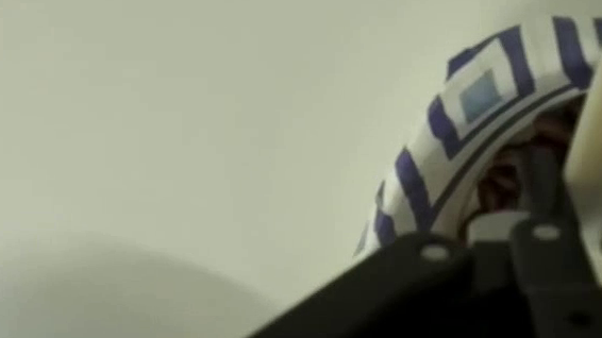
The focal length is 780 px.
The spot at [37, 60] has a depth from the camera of 242 millimetres.
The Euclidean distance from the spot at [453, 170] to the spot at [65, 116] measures 126 millimetres.
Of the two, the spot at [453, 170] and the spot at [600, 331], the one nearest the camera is the spot at [600, 331].
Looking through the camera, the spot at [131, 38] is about 228 millimetres away.
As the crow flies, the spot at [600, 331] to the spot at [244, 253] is 161 millimetres.
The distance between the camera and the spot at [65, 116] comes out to 247 millimetres.
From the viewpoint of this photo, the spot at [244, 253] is 245 millimetres away.
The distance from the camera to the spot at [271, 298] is 248 millimetres.
